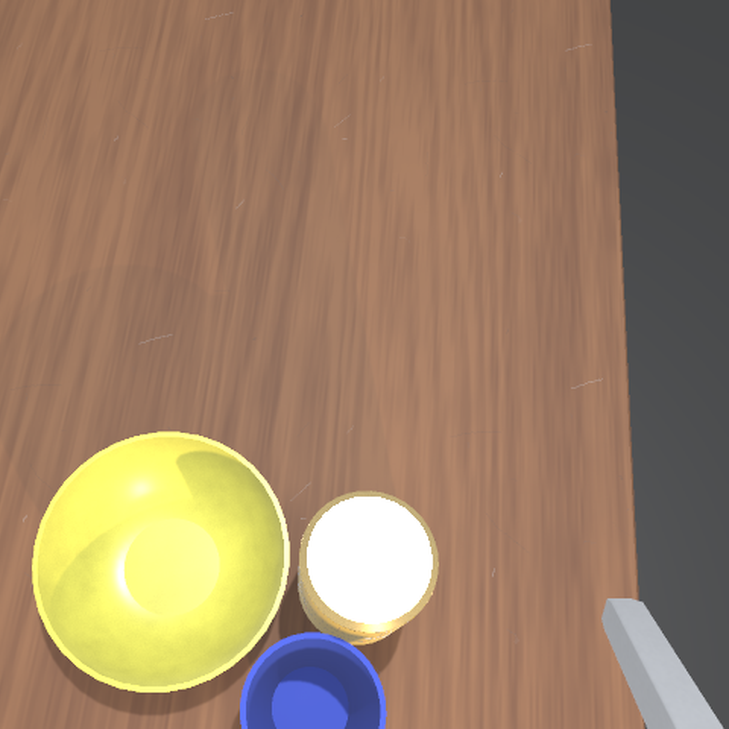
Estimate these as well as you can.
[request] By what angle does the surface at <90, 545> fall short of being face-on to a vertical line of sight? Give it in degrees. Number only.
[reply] 43
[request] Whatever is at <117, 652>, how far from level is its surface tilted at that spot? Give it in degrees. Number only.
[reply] 52
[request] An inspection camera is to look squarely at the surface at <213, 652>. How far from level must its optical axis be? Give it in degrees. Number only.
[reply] 34
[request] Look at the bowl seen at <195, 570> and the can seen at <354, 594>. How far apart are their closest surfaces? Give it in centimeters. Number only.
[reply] 0.6
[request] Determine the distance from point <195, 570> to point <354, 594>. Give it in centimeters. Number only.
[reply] 14.6
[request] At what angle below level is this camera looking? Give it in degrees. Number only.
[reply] 67
